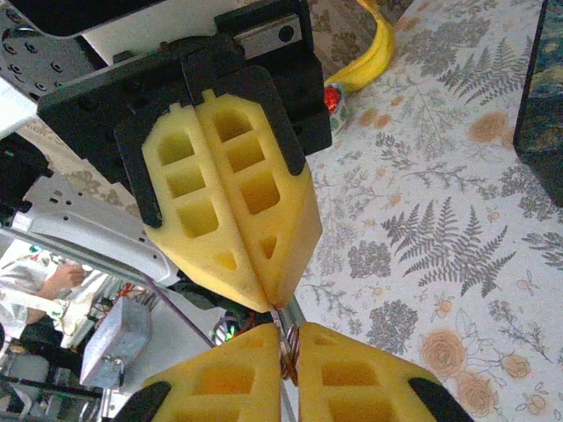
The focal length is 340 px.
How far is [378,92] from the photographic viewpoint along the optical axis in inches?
23.02

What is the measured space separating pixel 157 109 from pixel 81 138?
0.118ft

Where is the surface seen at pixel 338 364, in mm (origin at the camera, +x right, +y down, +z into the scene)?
(11, 32, 71)

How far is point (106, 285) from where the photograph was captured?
1249 mm

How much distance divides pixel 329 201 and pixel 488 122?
23.8 centimetres

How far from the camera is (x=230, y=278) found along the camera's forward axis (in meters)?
0.092

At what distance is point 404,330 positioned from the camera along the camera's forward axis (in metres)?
0.345

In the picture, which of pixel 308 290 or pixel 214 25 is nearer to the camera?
pixel 214 25

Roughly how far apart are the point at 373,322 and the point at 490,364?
12.2 cm

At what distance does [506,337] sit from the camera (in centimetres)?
27.6

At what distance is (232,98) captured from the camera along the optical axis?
0.105 m

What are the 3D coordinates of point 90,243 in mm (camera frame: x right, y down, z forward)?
(-226, 38, 396)

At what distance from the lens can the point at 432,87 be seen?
48.9 centimetres

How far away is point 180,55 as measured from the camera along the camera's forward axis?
11.3 centimetres

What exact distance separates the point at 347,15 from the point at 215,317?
65.8 centimetres

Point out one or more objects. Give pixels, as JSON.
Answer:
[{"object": "padlock", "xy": [288, 354]}]

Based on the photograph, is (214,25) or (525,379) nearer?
(214,25)

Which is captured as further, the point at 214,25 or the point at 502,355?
the point at 502,355
